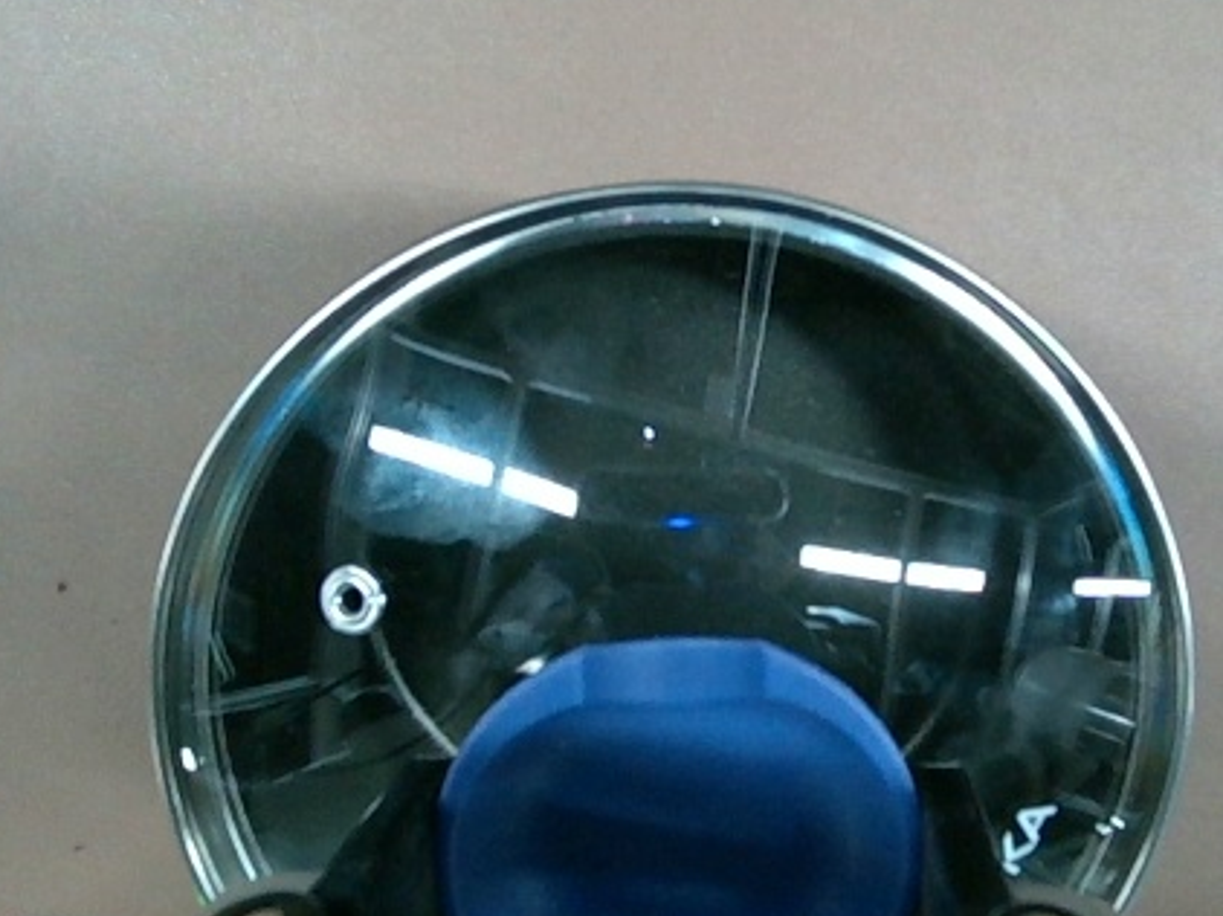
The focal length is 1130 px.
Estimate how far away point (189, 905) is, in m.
0.276
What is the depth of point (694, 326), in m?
0.209
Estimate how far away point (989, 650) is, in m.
0.205
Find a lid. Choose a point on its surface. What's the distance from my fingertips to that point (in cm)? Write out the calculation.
Where the fingertips would meet: pixel (686, 857), depth ≈ 16.4 cm
Lid: pixel (647, 413), depth ≈ 21.0 cm
Ahead = object depth - fingertip depth = 21.0 - 16.4 = 4.6 cm
Right of the fingertips ≈ -1.0 cm
Down from the fingertips ≈ -6.6 cm
Distance = sqrt(ahead^2 + right^2 + down^2) = sqrt(4.6^2 + (-1.0)^2 + (-6.6)^2) = 8.1 cm
